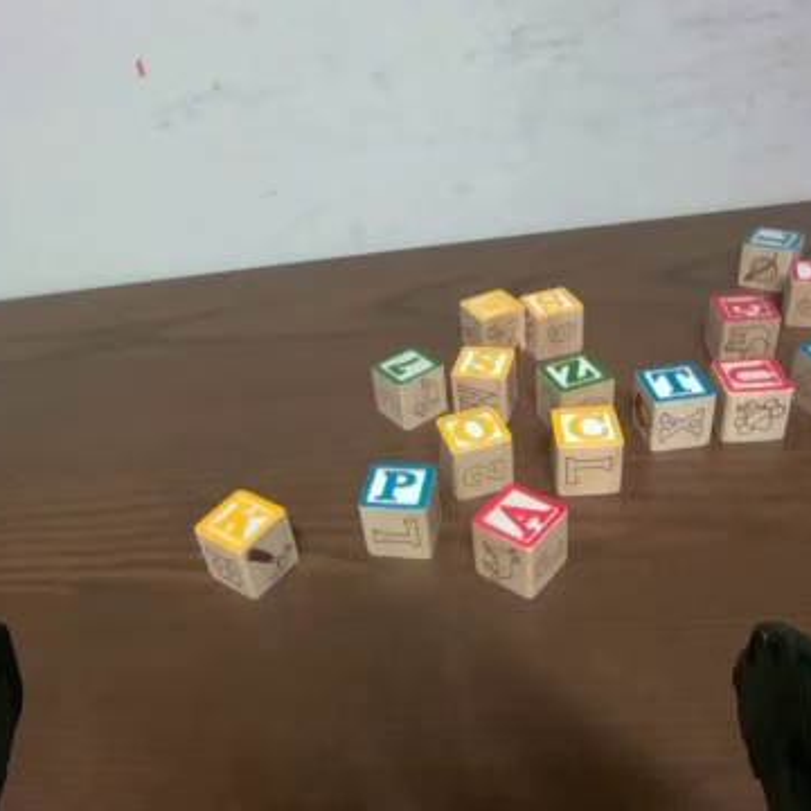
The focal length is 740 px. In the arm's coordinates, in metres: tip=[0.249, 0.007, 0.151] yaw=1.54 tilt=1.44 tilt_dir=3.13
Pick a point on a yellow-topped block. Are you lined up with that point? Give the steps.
Yellow-topped block: pixel (246, 541)
Where the gripper would land, going straight down: below the picture
Offset right in the picture ~ -0.069 m
Offset up in the picture ~ 0.163 m
Picture right, in the arm's axes = (cos(yaw), sin(yaw)) = (cos(1.54), sin(1.54)) = (0.031, 1.000)
Picture up, in the arm's axes = (-sin(yaw), cos(yaw)) = (-1.000, 0.031)
Move = offset right * picture right + offset up * picture up = -0.069 * (0.031, 1.000) + 0.163 * (-1.000, 0.031) = (-0.165, -0.064) m
Target = tip + move = (0.249, 0.007) + (-0.165, -0.064) = (0.084, -0.057) m
Distance to move = sqrt((-0.165)**2 + (-0.064)**2) = 0.177 m
Lined up (within 0.02 m)? 0.177 >= 0.02, so no
